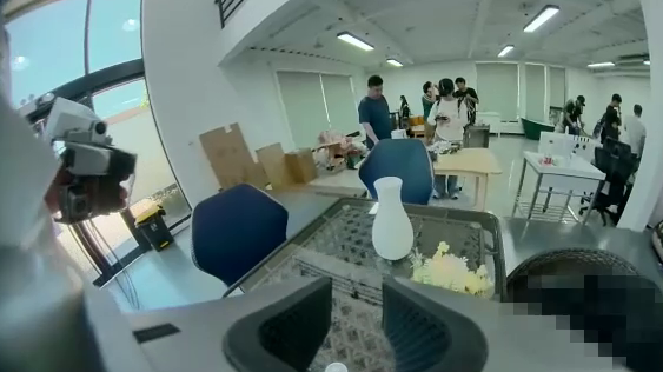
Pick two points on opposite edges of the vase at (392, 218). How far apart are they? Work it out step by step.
Actual size: about 7.9 cm
Opposite edges: (375, 218), (409, 218)
Size in pixels = 409 - 375 = 34 px
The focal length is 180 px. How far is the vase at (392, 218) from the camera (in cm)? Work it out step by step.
Depth = focal length * actual size / size in pixels = 180 * 7.9 / 34 = 41.8 cm
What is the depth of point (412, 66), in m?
5.061
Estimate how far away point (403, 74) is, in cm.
530.6
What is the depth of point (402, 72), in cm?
527.8
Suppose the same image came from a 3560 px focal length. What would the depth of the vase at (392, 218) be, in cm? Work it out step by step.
Depth = focal length * actual size / size in pixels = 3560 * 7.9 / 34 = 827.2 cm
